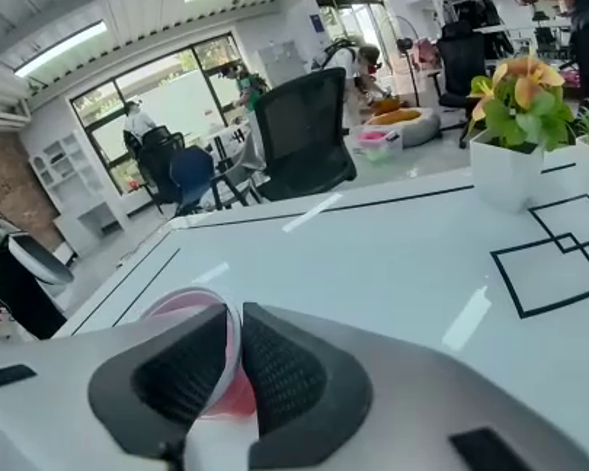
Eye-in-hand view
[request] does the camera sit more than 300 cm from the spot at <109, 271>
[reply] Nope.
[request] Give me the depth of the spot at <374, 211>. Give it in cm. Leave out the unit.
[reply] 28
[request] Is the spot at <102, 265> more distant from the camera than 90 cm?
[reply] Yep.
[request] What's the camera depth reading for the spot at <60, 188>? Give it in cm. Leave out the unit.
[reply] 229
